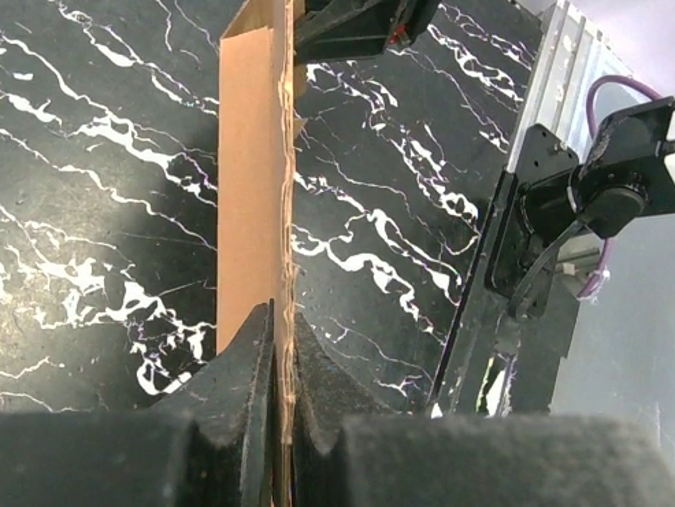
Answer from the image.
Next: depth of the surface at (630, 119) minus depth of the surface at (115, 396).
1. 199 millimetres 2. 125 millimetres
2
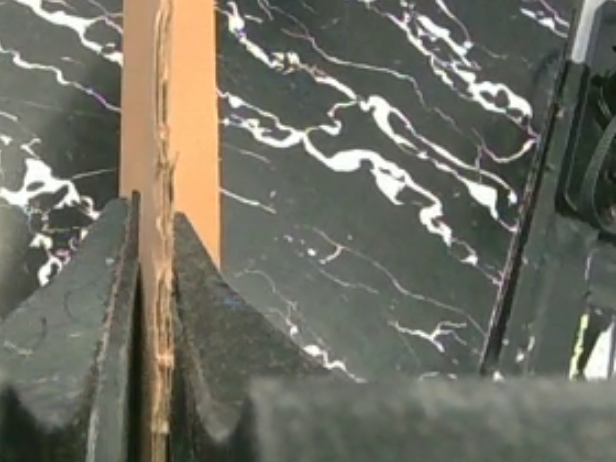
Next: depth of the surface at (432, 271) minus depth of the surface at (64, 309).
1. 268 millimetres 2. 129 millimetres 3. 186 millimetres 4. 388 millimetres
4
